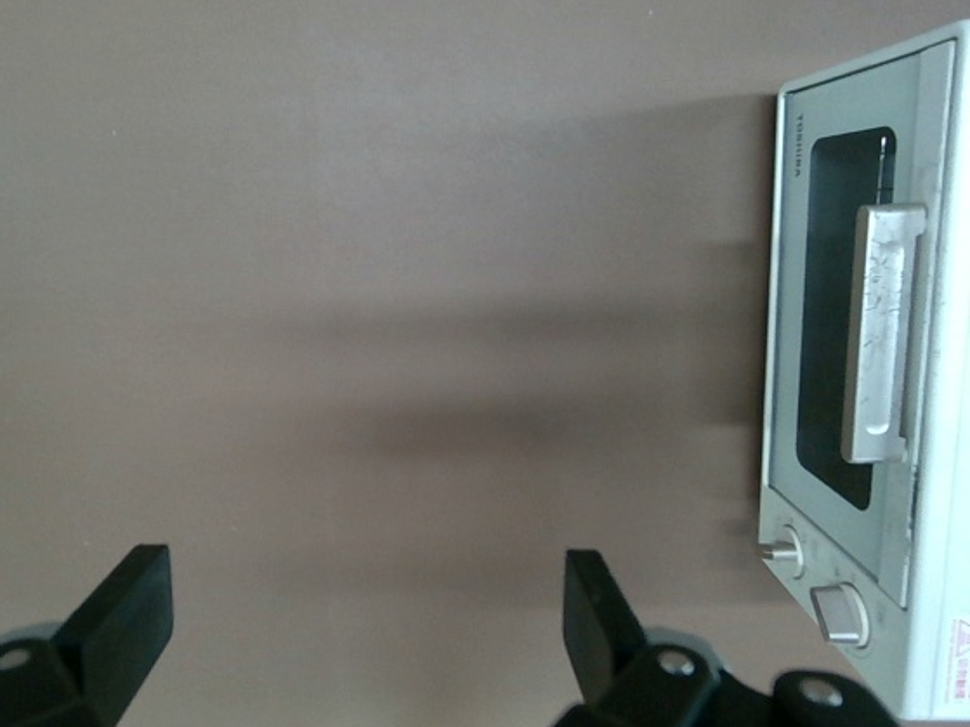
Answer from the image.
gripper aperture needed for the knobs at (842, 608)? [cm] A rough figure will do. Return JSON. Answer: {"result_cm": 3}
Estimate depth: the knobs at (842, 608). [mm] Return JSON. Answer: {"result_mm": 403}
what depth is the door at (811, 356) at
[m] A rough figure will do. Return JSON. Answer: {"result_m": 0.45}
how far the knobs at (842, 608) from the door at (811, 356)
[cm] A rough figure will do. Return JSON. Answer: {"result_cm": 16}
